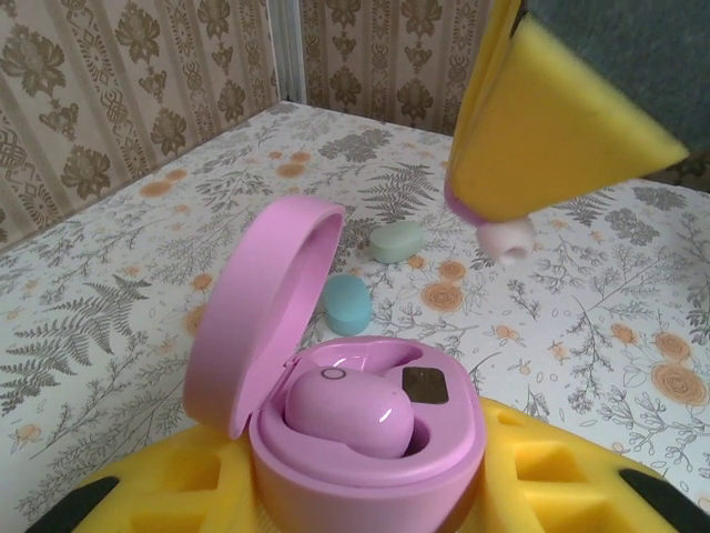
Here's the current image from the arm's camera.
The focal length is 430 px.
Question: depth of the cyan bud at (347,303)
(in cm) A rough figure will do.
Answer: Roughly 38 centimeters.

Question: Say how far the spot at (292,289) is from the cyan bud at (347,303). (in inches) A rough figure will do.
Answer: Roughly 11 inches.

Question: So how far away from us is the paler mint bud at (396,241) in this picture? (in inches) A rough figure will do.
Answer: Roughly 18 inches.

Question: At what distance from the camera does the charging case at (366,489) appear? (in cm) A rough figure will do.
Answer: Roughly 6 centimeters.

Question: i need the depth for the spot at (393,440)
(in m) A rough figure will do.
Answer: Roughly 0.06 meters.

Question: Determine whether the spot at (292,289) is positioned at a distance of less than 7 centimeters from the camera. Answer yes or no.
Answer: No.

